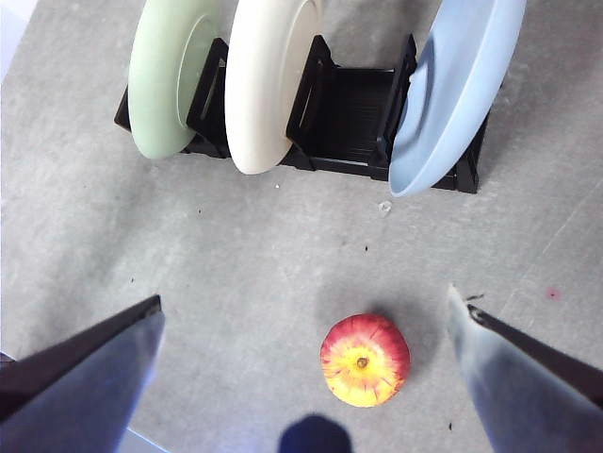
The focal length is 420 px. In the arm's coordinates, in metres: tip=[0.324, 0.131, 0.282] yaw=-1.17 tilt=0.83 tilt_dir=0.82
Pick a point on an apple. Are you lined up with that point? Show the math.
Apple: at (365, 354)
Going straight down, the gripper lands at: (430, 361)
Gap right in the image ≈ -0.040 m
Gap up in the image ≈ 0.002 m
Image right, in the arm's axes = (cos(yaw), sin(yaw)) = (cos(-1.17), sin(-1.17)) = (0.390, -0.921)
Image up, in the arm's axes = (-sin(yaw), cos(yaw)) = (0.921, 0.390)
Move = gap right × image right + gap up × image up = -0.040 × (0.390, -0.921) + 0.002 × (0.921, 0.390) = (-0.014, 0.038) m
Goal = tip + move = (0.324, 0.131) + (-0.014, 0.038) = (0.310, 0.169) m
Length of the move = √((-0.014)² + 0.038²) = 0.040 m
Lined up (within 0.02 m)? 0.040 ≥ 0.02, so no
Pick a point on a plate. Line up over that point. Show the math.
Plate: at (176, 32)
Going straight down, the gripper lands at: (430, 361)
Gap right in the image ≈ -0.167 m
Gap up in the image ≈ 0.264 m
Image right, in the arm's axes = (cos(yaw), sin(yaw)) = (cos(-1.17), sin(-1.17)) = (0.390, -0.921)
Image up, in the arm's axes = (-sin(yaw), cos(yaw)) = (0.921, 0.390)
Move = gap right × image right + gap up × image up = -0.167 × (0.390, -0.921) + 0.264 × (0.921, 0.390) = (0.178, 0.257) m
Goal = tip + move = (0.324, 0.131) + (0.178, 0.257) = (0.502, 0.388) m
Length of the move = √(0.178² + 0.257²) = 0.313 m
Lined up to begin with (within 0.02 m)? 0.313 ≥ 0.02, so no
